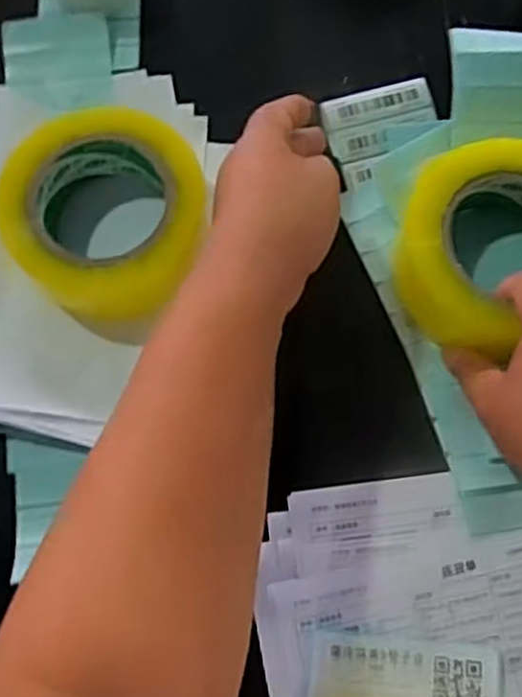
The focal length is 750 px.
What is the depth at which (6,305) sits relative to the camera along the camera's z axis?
0.50 m

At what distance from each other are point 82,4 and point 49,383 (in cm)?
28.1

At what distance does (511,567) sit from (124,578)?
0.832ft

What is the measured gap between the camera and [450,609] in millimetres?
435

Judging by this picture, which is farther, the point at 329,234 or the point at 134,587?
the point at 329,234

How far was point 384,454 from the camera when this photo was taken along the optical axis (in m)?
0.46

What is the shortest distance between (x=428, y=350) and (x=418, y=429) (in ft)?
0.17

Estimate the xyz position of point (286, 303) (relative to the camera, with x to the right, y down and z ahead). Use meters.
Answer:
(0.012, -0.022, 0.359)

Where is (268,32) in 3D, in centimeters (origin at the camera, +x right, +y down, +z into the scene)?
(0.6, -23.6, 55.5)

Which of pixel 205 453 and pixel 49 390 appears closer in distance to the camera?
pixel 205 453

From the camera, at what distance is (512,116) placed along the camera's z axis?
1.646 feet

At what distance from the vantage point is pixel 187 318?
0.34 metres

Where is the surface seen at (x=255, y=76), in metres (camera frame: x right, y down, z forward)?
(-0.004, -0.198, 0.541)

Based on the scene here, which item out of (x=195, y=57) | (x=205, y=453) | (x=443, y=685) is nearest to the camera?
(x=205, y=453)

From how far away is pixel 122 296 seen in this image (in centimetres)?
46.7

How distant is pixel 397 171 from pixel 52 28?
0.27m

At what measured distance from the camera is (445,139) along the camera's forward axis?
0.51 m

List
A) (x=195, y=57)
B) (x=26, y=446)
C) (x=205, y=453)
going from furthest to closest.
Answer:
(x=195, y=57) > (x=26, y=446) > (x=205, y=453)

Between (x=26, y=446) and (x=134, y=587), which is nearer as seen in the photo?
(x=134, y=587)

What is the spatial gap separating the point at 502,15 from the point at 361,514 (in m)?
0.38

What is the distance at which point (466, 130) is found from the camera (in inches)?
19.90

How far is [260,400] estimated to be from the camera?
0.35 m

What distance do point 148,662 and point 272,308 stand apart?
15.9 centimetres
